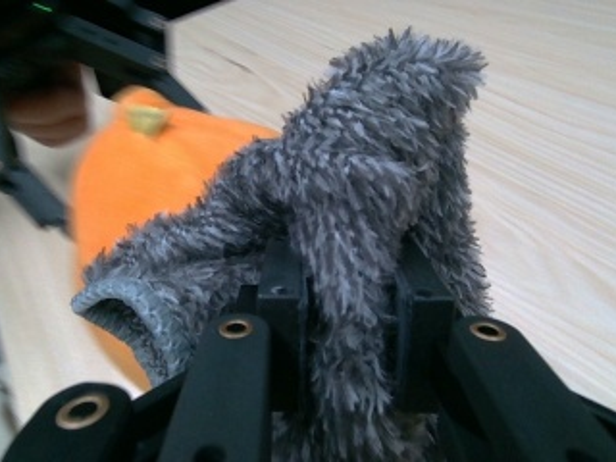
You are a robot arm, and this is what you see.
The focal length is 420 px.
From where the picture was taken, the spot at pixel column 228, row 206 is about 9.3 cm away.
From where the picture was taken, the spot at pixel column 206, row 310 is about 8.8 cm away.
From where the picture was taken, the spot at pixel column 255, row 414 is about 5.1 cm away.
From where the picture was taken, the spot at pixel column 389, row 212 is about 8.0 cm away.
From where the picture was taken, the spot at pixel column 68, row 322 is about 22.3 cm away.
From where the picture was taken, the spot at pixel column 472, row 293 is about 9.9 cm away.
